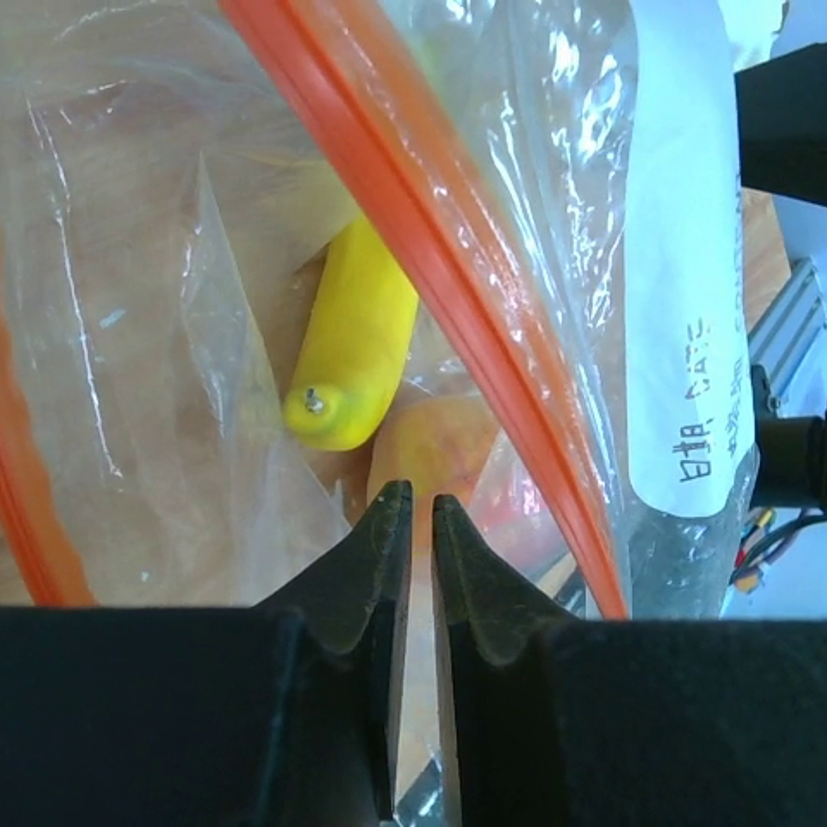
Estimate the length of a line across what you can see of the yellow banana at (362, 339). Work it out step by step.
Physical span ≈ 3.5 cm
Endpoints: (308, 323), (406, 352)
Apparent span = √((406 − 308)² + (352 − 323)²) = 102 px
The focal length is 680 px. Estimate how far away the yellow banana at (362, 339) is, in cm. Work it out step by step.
Distance from the camera = focal length × physical span ÷ apparent span = 680 × 3.5 ÷ 102 = 23.3 cm
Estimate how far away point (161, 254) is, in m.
0.211
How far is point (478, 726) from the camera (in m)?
0.052
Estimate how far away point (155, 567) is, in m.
0.205
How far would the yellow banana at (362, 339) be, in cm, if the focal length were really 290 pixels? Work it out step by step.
Distance from the camera = focal length × physical span ÷ apparent span = 290 × 3.5 ÷ 102 = 10.0 cm
